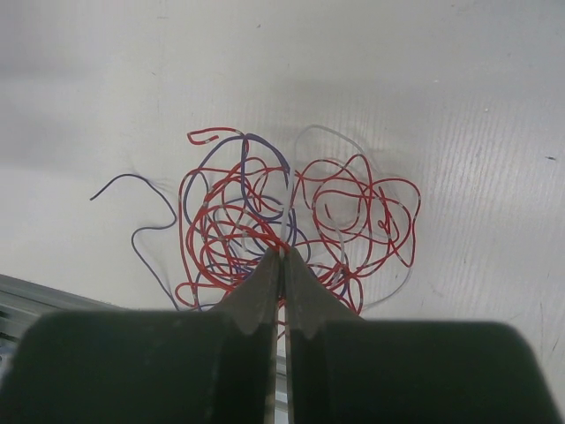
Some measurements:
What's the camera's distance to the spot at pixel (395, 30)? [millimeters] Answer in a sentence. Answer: From the lens, the spot at pixel (395, 30) is about 230 mm away.
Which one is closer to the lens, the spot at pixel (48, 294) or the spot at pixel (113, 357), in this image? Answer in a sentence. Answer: In this photo, of the spot at pixel (48, 294) and the spot at pixel (113, 357), the one closer to the camera is the spot at pixel (113, 357).
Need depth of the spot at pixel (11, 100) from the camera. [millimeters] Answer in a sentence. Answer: The distance from the camera to the spot at pixel (11, 100) is 349 mm.
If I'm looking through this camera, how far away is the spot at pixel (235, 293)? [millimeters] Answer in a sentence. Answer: Relative to the camera, the spot at pixel (235, 293) sits at a depth of 91 mm.
